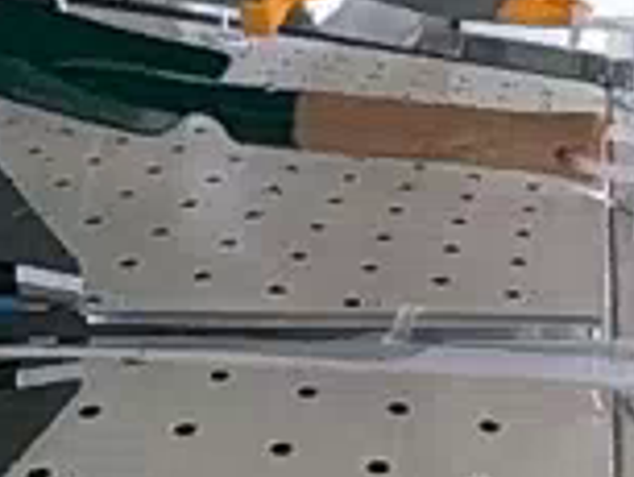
depth of the surface at [511, 201] (millimeters): 422
more distant of the surface at [582, 230] / the surface at [486, 130]: surface at [582, 230]
the surface at [536, 279] z distance from camera (millimeters): 356
nearest pick (the surface at [213, 230], the surface at [188, 51]): surface at [188, 51]
